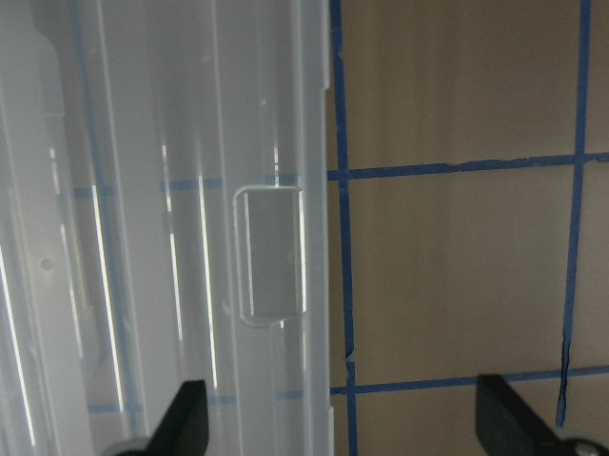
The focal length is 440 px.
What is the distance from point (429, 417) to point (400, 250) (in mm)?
204

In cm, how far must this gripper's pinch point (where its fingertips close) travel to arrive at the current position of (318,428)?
15.4

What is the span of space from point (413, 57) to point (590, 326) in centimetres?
35.2

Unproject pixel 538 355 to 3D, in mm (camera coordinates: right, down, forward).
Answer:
(259, 143, 494)

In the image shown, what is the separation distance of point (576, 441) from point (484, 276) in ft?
1.273

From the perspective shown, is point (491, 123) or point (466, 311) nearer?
point (491, 123)

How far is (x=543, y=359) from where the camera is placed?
49.6cm

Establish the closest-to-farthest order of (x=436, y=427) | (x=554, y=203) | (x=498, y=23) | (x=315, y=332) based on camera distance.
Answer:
(x=315, y=332)
(x=498, y=23)
(x=554, y=203)
(x=436, y=427)

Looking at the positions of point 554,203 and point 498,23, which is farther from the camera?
point 554,203

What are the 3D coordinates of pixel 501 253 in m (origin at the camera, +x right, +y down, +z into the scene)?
(0.206, 0.027, 0.466)

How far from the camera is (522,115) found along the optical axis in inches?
17.18

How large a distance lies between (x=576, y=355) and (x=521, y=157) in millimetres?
238

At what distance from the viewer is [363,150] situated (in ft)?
1.442

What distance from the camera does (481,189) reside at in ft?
1.480

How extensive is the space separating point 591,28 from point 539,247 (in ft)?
0.719

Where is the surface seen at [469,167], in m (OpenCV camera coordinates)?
(0.164, -0.061, 0.446)

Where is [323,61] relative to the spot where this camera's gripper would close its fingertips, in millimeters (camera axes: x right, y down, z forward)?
(-3, -147, 78)

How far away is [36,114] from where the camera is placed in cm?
37.2

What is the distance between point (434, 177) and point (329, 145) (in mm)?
111

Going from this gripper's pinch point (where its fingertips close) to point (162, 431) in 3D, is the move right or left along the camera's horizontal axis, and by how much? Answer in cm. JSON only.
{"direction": "left", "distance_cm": 4.9}

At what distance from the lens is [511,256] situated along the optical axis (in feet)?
1.535

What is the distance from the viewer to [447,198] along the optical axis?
1.483ft

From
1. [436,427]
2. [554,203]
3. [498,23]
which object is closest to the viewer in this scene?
[498,23]

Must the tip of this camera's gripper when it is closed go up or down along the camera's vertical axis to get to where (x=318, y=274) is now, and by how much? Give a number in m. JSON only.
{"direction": "up", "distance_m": 0.030}

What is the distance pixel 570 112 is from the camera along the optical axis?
1.435 feet

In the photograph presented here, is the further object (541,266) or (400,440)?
(400,440)

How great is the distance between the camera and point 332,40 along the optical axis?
417 mm
